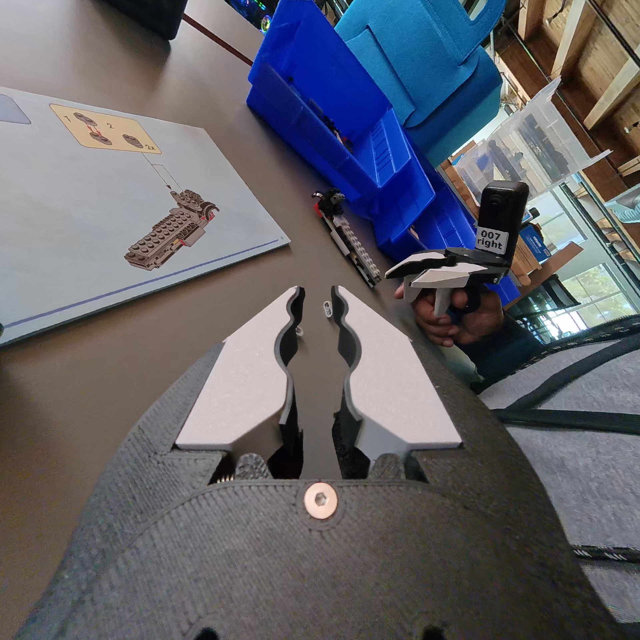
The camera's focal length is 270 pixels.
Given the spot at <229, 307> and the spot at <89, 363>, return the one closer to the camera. The spot at <89, 363> is closer.
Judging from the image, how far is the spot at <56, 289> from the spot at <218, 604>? Roughly 0.133 metres in a straight line.
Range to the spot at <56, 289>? Approximately 0.113 metres.
